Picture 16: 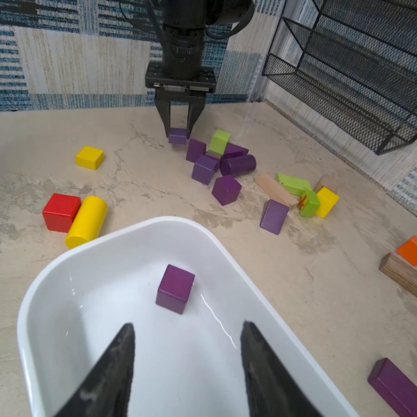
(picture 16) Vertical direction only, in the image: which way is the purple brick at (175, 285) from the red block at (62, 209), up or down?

down

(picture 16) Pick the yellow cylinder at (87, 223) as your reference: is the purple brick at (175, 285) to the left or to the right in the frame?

right

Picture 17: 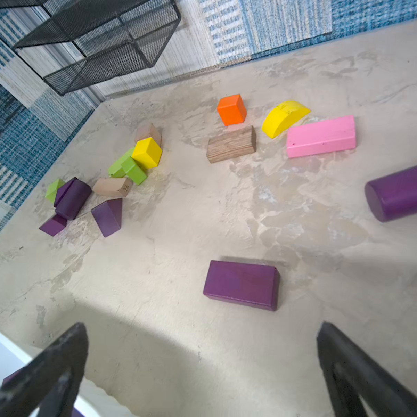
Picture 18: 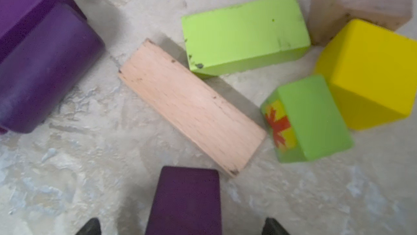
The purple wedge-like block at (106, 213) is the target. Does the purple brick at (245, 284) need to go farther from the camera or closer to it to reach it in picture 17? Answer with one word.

farther

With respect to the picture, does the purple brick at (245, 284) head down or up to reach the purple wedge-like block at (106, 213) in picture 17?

up

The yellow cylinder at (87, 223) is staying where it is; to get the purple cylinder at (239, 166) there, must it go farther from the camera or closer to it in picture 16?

closer

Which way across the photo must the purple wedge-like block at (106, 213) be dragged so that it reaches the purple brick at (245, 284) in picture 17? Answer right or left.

right

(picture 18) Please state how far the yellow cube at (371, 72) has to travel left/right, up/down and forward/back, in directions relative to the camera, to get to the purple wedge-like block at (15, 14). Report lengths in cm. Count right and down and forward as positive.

-15.5, -3.0, +2.2

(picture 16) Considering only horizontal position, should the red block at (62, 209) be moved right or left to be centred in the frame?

right

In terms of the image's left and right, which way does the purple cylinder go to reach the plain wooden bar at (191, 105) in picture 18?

right

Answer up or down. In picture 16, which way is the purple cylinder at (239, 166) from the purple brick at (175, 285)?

up

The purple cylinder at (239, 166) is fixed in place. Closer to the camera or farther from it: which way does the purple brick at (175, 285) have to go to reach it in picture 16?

farther

